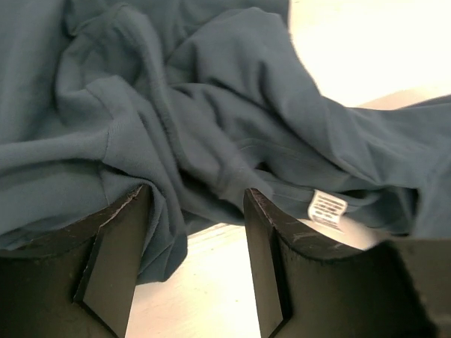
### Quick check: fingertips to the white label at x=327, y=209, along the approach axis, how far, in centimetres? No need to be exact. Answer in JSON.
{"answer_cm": 3}

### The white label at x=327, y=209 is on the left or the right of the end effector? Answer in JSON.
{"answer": "right"}

